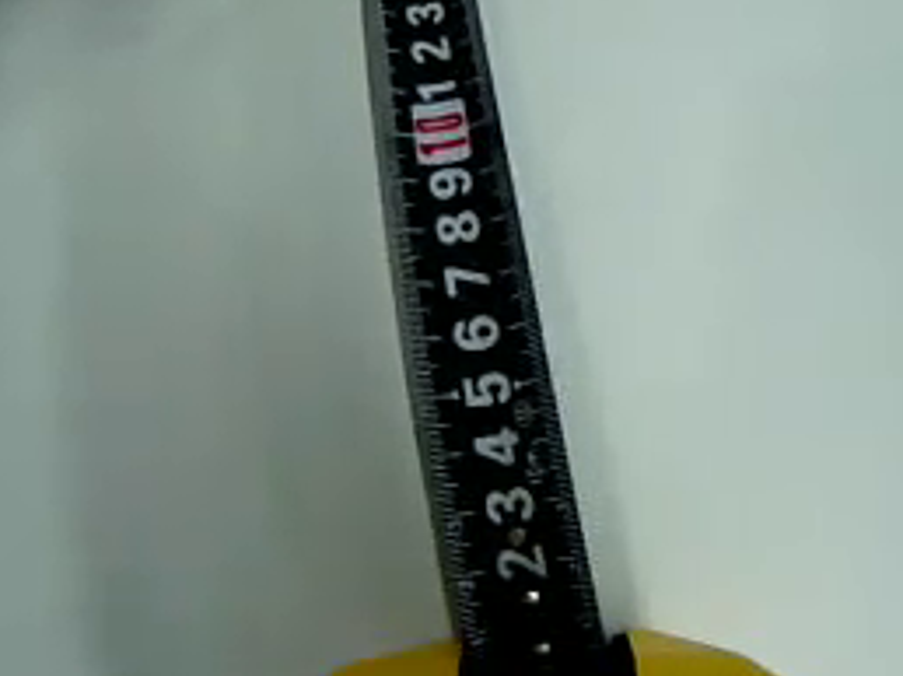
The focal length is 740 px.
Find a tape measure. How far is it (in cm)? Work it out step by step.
Position in the image: (484, 408)
Opposite edges: (393, 258), (520, 232)
Apparent size = √((520 − 393)² + (258 − 232)²) = 130 px
Real size ≈ 2.2 cm
Depth = focal length × real size / apparent size = 740 × 2.2 / 130 = 12.5 cm
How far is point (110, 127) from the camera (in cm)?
15.5
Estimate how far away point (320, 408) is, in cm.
13.7
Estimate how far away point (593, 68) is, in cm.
15.5
